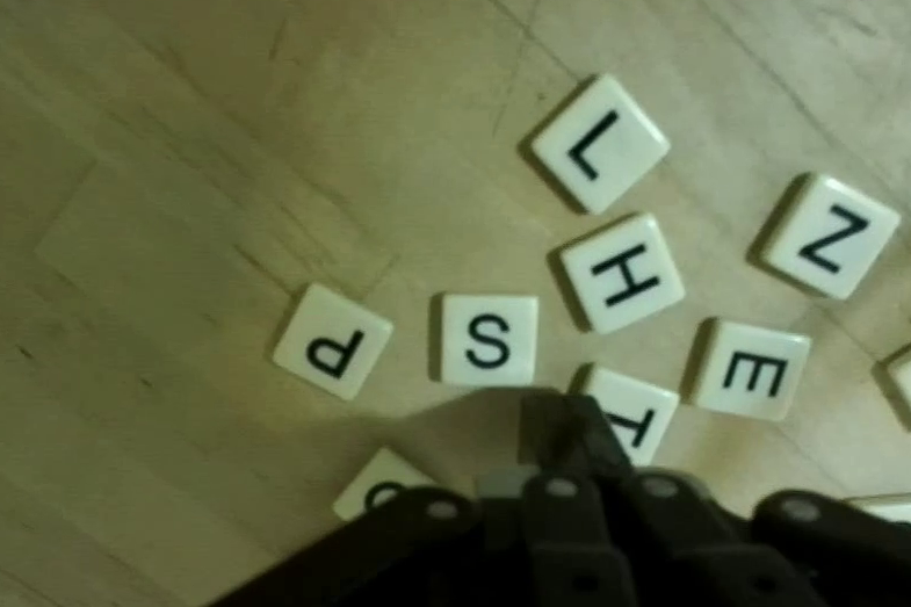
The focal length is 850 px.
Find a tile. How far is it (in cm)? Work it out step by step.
Pixel: (599, 146)
Edge pixels: (559, 180), (640, 108)
Size in the image = √((640 - 559)² + (180 - 108)²) = 108 px
Physical size ≈ 1.9 cm
Depth = focal length × physical size / size in the image = 850 × 1.9 / 108 = 15.0 cm
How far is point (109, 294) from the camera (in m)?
0.172
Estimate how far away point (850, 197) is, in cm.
15.7
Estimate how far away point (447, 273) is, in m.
0.168
